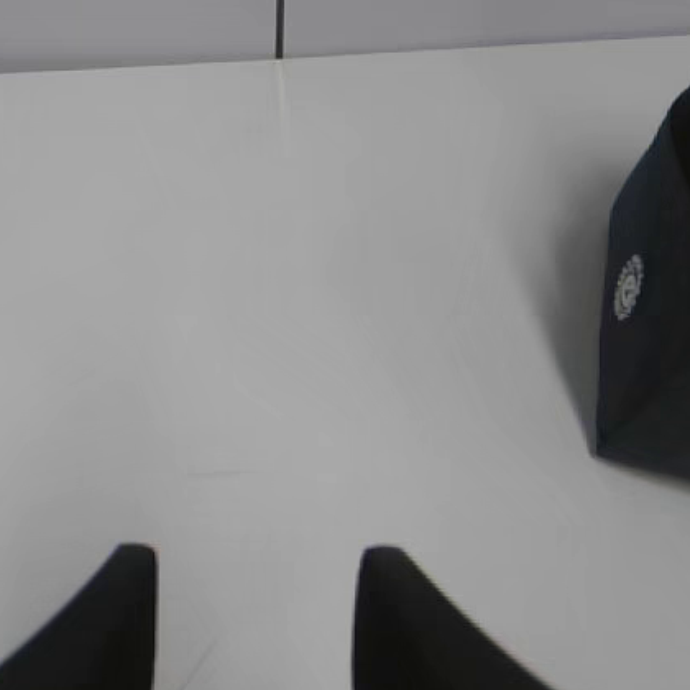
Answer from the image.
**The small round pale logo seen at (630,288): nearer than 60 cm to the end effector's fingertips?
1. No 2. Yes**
2

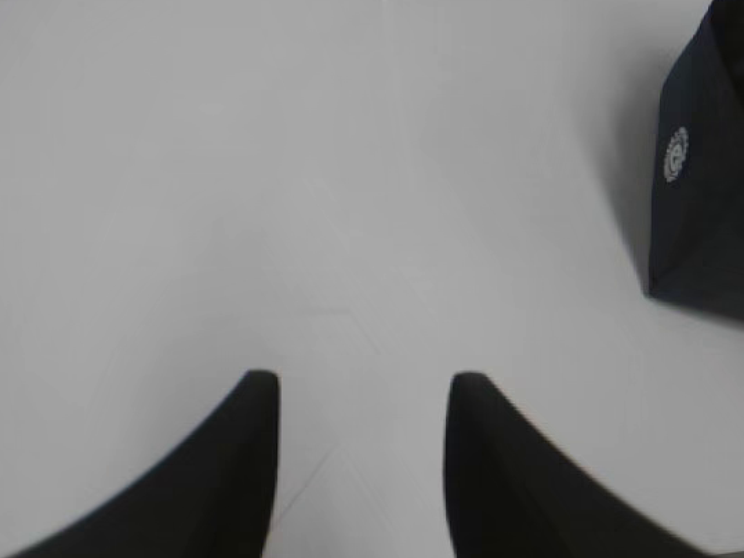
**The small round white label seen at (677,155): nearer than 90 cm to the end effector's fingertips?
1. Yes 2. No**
1

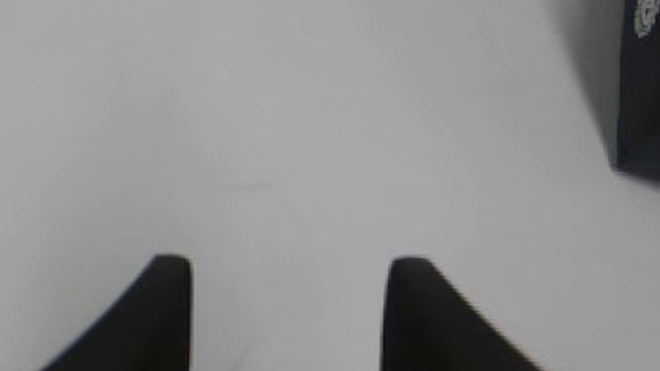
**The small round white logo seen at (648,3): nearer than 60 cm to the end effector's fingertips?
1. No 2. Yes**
2

